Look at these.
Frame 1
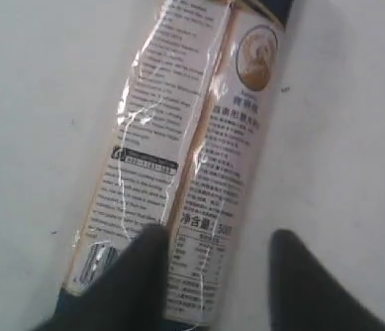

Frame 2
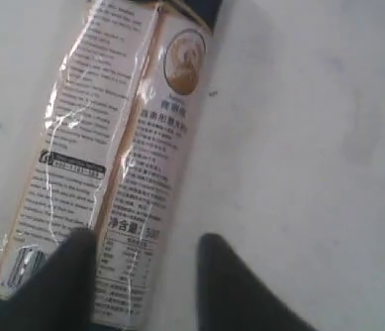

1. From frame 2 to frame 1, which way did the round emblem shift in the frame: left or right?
right
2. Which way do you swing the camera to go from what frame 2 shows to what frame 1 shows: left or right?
left
